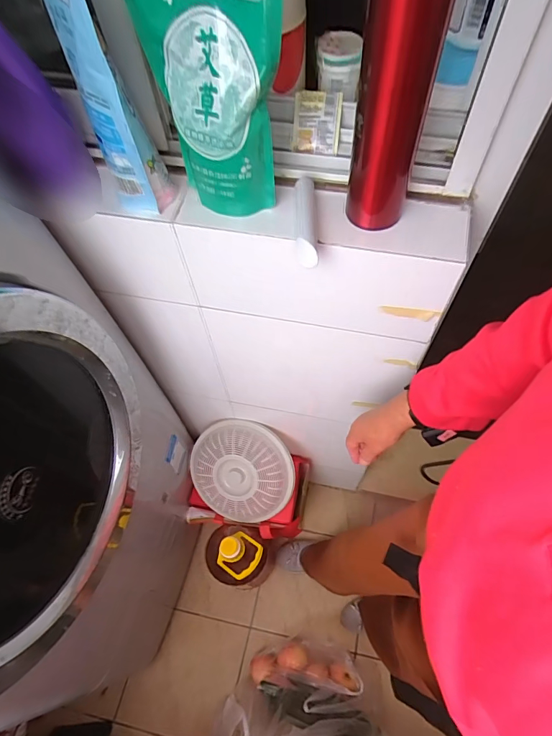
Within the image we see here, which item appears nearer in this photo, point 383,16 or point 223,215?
point 383,16

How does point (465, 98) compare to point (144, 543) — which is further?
point (144, 543)

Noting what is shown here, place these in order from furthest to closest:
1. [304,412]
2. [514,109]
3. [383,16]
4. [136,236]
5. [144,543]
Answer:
[144,543], [304,412], [136,236], [514,109], [383,16]

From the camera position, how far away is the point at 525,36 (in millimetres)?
412

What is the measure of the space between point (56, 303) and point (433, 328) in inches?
17.84

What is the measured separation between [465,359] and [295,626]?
37.42 inches

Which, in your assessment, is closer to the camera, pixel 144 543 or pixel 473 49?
pixel 473 49

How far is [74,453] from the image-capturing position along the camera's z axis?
1133 mm

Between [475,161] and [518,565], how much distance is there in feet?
1.392

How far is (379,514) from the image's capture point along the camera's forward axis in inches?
45.24

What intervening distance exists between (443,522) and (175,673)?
1.100 metres

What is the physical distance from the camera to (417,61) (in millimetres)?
389

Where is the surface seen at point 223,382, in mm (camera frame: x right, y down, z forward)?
(-104, 42, 809)

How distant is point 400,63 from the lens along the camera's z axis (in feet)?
1.268

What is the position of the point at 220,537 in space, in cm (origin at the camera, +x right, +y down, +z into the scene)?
(-13.5, 41.7, 90.6)

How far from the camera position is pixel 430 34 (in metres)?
0.363

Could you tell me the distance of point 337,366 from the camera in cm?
66.9

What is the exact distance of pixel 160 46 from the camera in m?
0.423

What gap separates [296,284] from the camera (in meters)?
0.539

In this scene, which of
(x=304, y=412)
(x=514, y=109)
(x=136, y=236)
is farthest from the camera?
(x=304, y=412)

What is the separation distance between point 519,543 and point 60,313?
49.0cm

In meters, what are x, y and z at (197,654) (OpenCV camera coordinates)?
(-0.223, 0.810, 1.001)

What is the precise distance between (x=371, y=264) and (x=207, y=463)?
0.615 meters
